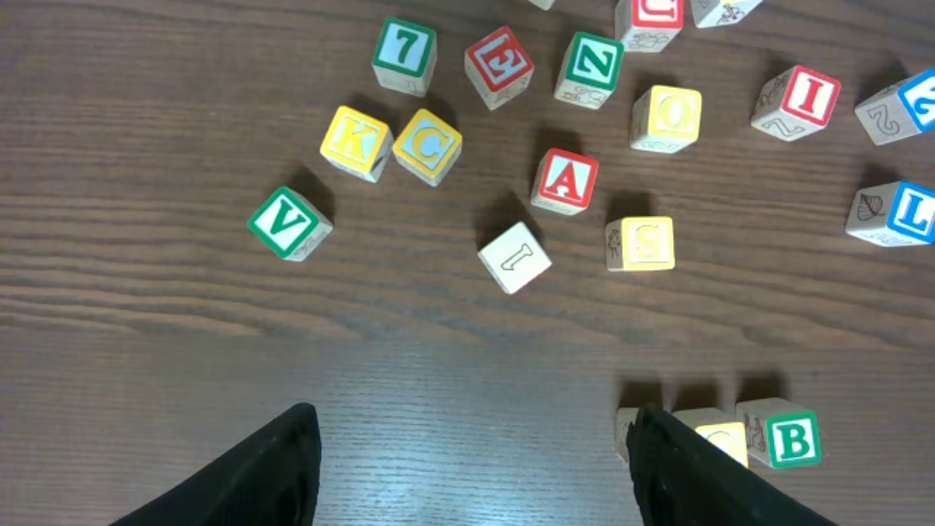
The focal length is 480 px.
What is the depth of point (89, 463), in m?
0.283
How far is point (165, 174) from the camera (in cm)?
28.9
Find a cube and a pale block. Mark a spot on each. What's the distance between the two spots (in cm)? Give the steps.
Cube: pixel (799, 94), depth ≈ 27.4 cm
Pale block: pixel (514, 257), depth ≈ 26.5 cm
Offset in the image plane ≈ 19.3 cm
Depth offset = 27.4 − 26.5 = 0.9 cm
Distance = √(offset in the image plane² + depth offset²) = √(19.3² + 0.9²) = 19.3 cm
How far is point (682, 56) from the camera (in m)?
0.303
